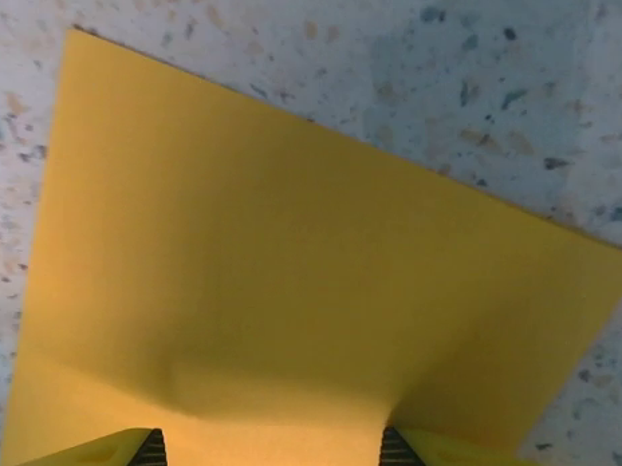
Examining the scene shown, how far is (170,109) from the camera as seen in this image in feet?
0.282

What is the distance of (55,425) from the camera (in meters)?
0.112

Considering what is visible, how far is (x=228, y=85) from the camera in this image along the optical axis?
8.3 centimetres

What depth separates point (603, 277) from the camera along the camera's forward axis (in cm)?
7.7

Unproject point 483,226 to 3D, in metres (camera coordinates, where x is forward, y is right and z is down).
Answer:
(0.079, 0.025, -0.001)

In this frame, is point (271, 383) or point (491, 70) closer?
point (491, 70)

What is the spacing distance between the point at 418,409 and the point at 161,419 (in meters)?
0.052

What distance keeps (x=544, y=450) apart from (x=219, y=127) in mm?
74

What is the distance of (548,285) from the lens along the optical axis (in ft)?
0.259

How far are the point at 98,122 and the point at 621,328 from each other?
8.9 cm

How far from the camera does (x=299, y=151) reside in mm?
83

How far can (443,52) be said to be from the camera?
0.075 m

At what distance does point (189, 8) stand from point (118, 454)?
0.069 m

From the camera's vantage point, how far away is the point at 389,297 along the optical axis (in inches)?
3.36

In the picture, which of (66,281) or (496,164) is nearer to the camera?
(496,164)

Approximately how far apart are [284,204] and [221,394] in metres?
0.039

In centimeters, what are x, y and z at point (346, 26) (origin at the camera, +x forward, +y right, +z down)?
(7.7, 0.5, -2.9)

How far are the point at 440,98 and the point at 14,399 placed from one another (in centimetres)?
11.0

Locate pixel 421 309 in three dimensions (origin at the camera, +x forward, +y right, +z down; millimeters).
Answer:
(85, 17, 12)

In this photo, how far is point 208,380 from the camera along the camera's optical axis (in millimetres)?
97
